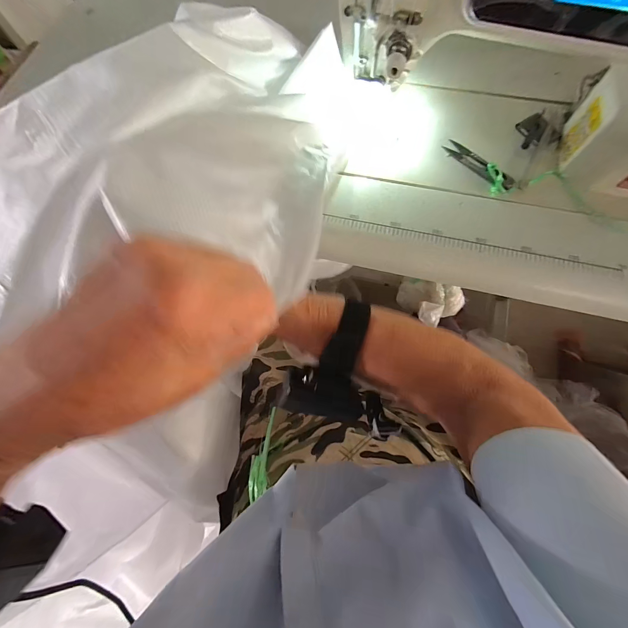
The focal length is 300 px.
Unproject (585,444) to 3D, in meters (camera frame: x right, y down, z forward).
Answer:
(0.166, 0.080, 0.184)

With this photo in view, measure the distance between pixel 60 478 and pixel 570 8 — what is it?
2.499 ft

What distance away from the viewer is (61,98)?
0.841 feet

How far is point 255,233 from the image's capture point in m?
0.221

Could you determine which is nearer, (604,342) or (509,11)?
(509,11)

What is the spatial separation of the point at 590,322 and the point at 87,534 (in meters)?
1.223

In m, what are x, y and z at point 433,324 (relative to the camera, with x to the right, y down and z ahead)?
(0.208, 0.018, 0.524)

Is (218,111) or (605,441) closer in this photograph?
(218,111)

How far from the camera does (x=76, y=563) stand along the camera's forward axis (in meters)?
0.449

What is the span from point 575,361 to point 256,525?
3.050 feet

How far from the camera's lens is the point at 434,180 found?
0.380m

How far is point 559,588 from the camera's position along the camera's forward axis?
12.6 centimetres

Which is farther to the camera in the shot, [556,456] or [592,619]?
[556,456]

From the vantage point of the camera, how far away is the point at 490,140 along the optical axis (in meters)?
0.400

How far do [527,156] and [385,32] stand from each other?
23.1 centimetres

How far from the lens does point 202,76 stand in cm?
27.7

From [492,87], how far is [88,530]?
3.640ft

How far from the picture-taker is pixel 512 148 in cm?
38.6

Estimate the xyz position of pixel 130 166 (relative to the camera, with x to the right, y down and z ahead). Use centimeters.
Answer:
(-13.0, -10.4, 21.3)

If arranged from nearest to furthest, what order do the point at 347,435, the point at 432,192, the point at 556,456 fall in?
the point at 556,456
the point at 347,435
the point at 432,192

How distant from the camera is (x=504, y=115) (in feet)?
1.306

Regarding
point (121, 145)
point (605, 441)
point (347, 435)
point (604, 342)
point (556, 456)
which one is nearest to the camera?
point (556, 456)

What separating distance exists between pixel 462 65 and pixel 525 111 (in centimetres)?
38.0
